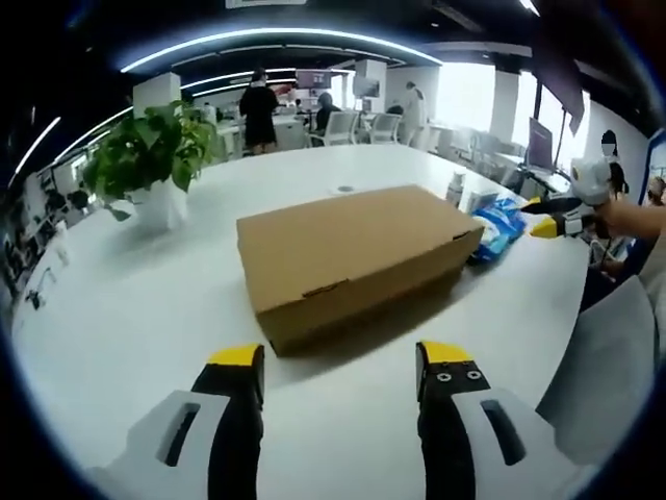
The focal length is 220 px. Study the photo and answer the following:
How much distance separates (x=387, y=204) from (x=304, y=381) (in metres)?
0.239

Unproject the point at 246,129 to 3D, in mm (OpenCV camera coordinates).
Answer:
(-1139, -1420, 2185)

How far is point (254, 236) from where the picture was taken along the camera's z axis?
0.744 feet

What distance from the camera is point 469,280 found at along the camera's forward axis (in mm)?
302

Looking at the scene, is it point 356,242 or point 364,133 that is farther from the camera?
point 364,133

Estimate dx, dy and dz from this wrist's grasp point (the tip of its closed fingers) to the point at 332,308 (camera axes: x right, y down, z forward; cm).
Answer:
(-0.5, 0.3, 6.5)

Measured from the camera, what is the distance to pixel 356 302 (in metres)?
0.201

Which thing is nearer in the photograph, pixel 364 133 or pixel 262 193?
pixel 262 193

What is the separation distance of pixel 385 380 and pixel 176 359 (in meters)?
0.241

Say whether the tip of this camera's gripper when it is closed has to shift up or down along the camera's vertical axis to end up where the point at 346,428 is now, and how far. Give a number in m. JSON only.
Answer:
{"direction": "down", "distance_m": 0.112}

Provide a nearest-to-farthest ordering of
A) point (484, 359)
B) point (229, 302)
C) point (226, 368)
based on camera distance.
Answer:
point (226, 368), point (484, 359), point (229, 302)

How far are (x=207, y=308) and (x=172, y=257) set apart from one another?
175 mm

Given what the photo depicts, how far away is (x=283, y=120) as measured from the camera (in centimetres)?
283.1

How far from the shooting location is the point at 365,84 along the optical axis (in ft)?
9.897

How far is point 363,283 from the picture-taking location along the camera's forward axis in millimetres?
189

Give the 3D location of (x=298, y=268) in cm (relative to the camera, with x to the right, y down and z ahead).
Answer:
(-3.7, 1.7, 18.9)

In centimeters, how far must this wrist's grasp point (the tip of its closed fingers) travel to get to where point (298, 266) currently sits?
8.3

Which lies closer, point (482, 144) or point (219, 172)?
point (219, 172)

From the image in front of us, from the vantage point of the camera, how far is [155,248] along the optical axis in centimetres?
35.0

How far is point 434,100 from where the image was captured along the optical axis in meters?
4.160

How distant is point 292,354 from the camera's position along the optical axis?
21.1 centimetres

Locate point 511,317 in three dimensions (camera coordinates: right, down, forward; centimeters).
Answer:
(24.8, 10.0, 23.7)

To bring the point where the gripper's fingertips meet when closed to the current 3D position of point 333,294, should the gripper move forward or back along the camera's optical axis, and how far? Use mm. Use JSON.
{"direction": "forward", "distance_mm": 53}

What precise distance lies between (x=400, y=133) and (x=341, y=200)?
3685 mm

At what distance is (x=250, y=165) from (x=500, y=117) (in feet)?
16.436

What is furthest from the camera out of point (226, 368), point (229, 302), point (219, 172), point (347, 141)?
point (347, 141)

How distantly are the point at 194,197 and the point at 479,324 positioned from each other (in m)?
0.758
